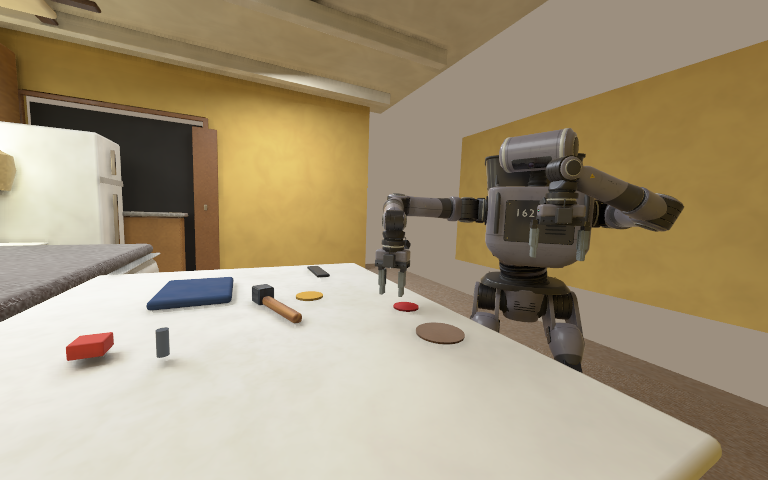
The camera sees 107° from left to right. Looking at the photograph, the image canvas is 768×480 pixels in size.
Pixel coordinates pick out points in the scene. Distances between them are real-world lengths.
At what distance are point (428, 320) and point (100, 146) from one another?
146.90 inches

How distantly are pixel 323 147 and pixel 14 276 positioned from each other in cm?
369.9

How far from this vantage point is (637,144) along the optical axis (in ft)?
11.816

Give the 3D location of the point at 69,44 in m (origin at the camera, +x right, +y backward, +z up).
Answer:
(-3.475, -3.143, 2.160)

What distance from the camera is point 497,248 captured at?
1.064 meters

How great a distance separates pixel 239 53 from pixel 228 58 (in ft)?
0.457

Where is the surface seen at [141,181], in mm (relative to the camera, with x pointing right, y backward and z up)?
(-3066, -3596, 740)

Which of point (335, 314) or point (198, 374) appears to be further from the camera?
point (335, 314)

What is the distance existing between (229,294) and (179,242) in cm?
346.7

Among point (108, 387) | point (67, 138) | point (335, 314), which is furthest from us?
point (67, 138)

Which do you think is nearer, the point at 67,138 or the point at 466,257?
the point at 67,138

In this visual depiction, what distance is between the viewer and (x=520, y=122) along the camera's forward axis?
5.100m

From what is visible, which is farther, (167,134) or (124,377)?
(167,134)

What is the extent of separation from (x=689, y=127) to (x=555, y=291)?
145.98 inches

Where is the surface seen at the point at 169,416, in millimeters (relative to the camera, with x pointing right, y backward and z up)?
(-301, -399, -247)

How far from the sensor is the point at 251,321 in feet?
2.445

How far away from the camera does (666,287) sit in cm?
337.0

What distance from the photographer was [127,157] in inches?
138.33

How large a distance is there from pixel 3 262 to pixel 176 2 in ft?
7.893

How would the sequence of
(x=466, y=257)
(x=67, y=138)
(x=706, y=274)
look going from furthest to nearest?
(x=466, y=257) > (x=706, y=274) > (x=67, y=138)

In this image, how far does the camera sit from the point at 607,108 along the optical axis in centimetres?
389.1

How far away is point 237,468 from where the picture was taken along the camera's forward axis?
1.058 ft

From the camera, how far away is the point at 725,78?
2943 millimetres
